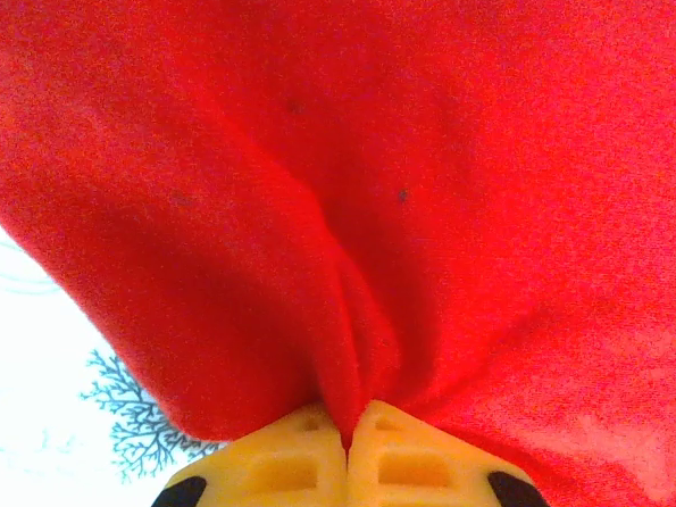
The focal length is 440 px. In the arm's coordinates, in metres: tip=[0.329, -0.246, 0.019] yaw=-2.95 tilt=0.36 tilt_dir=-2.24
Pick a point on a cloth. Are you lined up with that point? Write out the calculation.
Cloth: pixel (415, 200)
Going straight down, the gripper lands at: (341, 416)
Gap right in the image ≈ 0.015 m
Gap up in the image ≈ 0.047 m
Image right, in the arm's axes = (cos(yaw), sin(yaw)) = (cos(-2.95), sin(-2.95)) = (-0.982, -0.190)
Image up, in the arm's axes = (-sin(yaw), cos(yaw)) = (0.190, -0.982)
Move = gap right × image right + gap up × image up = 0.015 × (-0.982, -0.190) + 0.047 × (0.190, -0.982) = (-0.006, -0.049) m
Goal = tip + move = (0.329, -0.246) + (-0.006, -0.049) = (0.323, -0.295) m
Length of the move = √((-0.006)² + (-0.049)²) = 0.049 m
Lined up (within 0.02 m)? 0.049 ≥ 0.02, so no
